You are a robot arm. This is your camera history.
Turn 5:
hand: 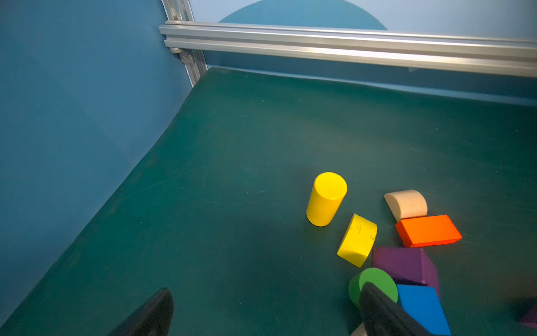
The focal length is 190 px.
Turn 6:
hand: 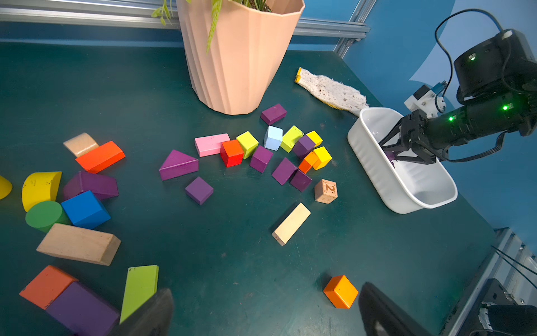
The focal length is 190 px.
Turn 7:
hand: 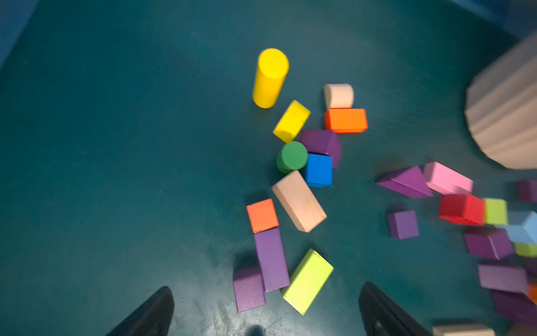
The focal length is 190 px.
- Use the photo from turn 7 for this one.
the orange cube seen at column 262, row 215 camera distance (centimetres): 21
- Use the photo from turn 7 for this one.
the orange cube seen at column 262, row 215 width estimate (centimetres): 3
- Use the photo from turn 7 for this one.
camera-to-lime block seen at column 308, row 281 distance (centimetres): 21
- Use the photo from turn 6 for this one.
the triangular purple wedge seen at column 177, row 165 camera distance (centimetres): 28
